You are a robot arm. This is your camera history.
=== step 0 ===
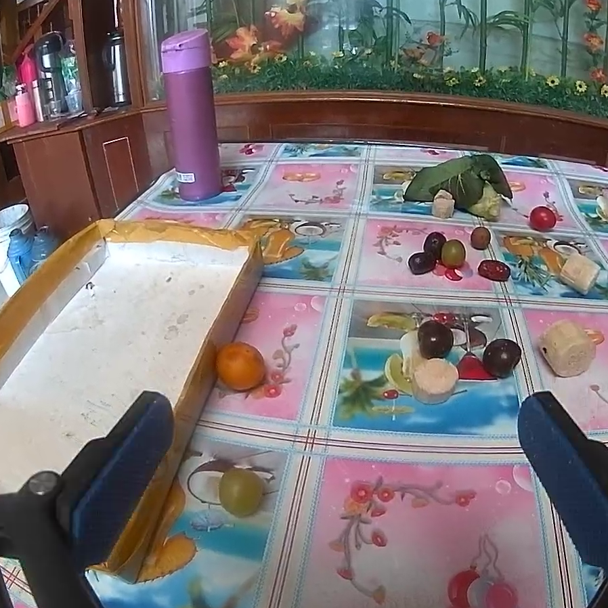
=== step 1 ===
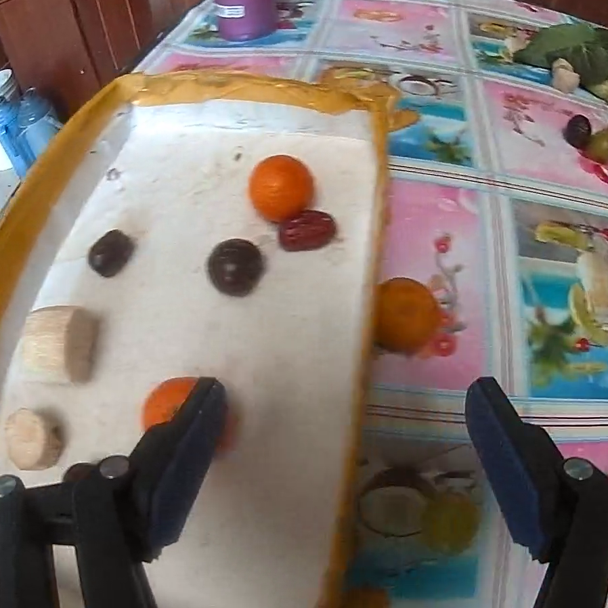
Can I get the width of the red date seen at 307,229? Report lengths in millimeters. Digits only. 21
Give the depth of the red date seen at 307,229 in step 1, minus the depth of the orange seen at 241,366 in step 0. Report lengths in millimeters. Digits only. -49
